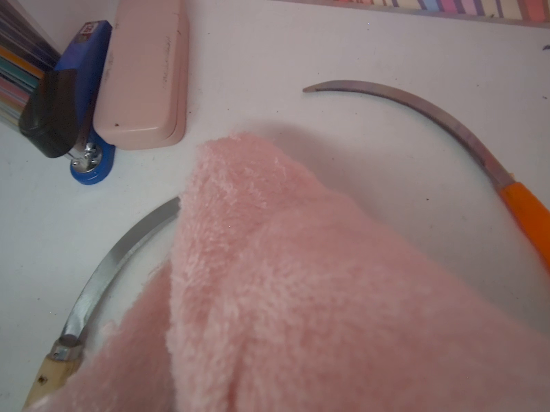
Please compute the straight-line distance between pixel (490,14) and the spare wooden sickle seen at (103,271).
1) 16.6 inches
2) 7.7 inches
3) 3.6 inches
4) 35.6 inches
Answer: 1)
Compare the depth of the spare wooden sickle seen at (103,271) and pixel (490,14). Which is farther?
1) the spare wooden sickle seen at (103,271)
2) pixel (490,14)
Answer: 2)
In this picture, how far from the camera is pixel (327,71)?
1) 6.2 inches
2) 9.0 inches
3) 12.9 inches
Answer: 2)
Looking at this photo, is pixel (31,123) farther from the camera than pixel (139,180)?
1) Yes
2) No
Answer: 2)
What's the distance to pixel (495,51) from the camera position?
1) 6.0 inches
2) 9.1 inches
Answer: 2)
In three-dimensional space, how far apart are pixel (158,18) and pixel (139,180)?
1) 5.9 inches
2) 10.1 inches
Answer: 1)
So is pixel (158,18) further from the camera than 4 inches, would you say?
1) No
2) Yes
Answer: 2)
